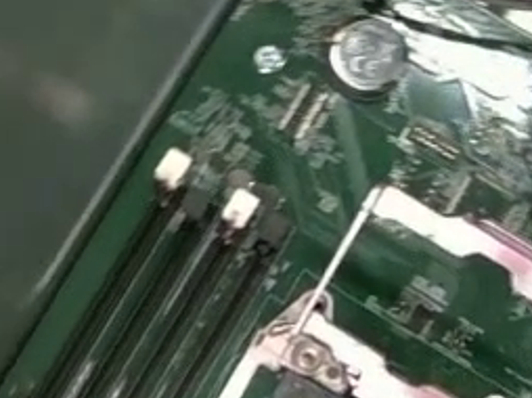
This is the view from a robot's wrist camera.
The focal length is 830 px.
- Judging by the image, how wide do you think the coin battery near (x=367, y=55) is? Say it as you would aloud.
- two centimetres
